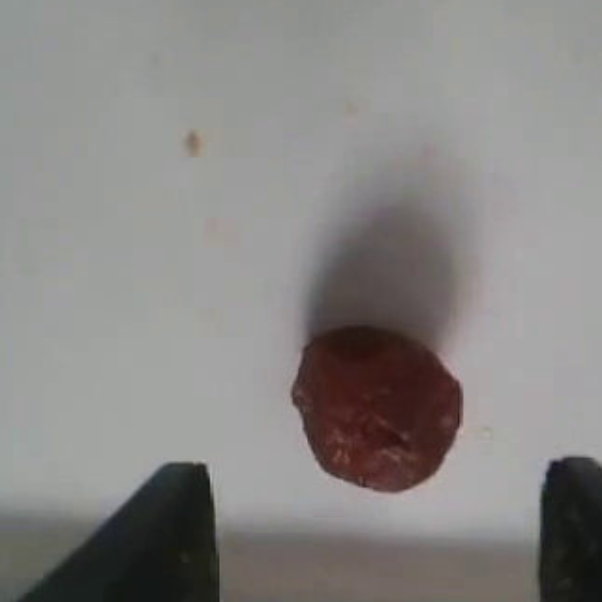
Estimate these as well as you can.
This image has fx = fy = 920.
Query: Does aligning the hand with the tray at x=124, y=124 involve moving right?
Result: No
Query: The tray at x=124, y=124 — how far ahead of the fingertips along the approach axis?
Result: 1.9 inches
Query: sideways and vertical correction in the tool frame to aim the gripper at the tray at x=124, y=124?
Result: Left by 1.6 inches, then up by 1.7 inches
